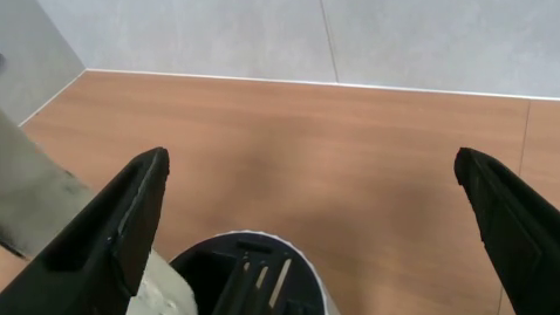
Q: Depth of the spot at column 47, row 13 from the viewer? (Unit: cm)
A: 95.9 cm
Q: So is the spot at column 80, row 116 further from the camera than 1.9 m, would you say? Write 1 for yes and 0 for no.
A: 0
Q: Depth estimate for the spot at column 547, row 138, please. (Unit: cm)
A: 50.6 cm
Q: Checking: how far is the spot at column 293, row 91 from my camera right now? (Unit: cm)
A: 73.9 cm
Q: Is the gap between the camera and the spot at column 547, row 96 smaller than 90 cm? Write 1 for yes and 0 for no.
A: 1
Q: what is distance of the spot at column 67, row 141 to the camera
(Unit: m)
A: 0.886 m
